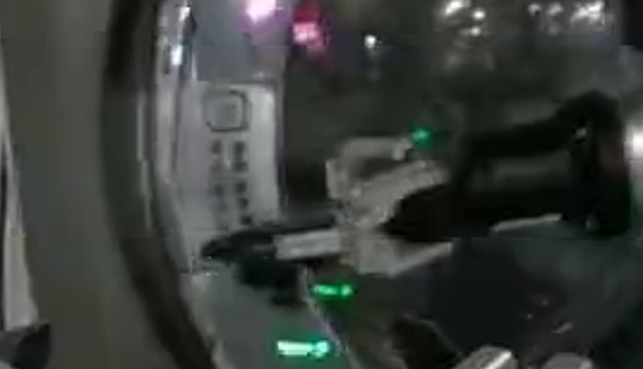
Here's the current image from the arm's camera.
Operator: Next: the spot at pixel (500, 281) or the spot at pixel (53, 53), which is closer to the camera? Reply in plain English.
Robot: In this photo, of the spot at pixel (500, 281) and the spot at pixel (53, 53), the one closer to the camera is the spot at pixel (53, 53).
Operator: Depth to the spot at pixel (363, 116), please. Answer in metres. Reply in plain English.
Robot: The spot at pixel (363, 116) has a depth from the camera of 0.499 metres.
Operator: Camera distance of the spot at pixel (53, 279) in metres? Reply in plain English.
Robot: Relative to the camera, the spot at pixel (53, 279) sits at a depth of 0.486 metres.
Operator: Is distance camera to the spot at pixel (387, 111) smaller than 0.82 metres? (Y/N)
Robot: Y
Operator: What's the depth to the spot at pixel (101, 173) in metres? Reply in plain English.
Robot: From where the picture was taken, the spot at pixel (101, 173) is about 0.477 metres away.
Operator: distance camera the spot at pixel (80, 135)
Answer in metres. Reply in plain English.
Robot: In camera coordinates, the spot at pixel (80, 135) has a depth of 0.473 metres.
